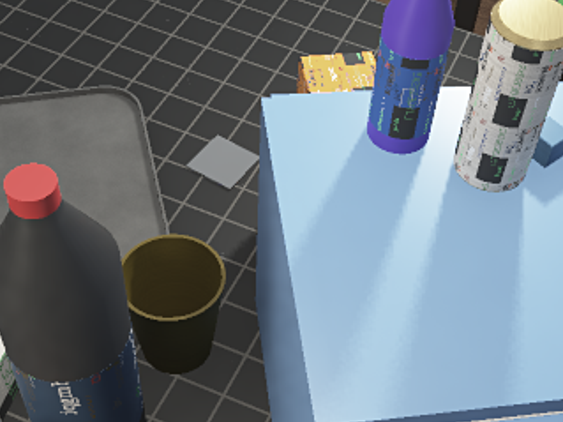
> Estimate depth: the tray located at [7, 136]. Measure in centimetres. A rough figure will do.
102
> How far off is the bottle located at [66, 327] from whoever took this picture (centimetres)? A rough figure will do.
61
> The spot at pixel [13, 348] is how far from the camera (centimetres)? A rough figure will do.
64
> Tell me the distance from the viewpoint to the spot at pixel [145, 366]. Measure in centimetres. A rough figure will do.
84
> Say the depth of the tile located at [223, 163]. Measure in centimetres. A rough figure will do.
101
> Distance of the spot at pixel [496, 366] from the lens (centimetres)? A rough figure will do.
56
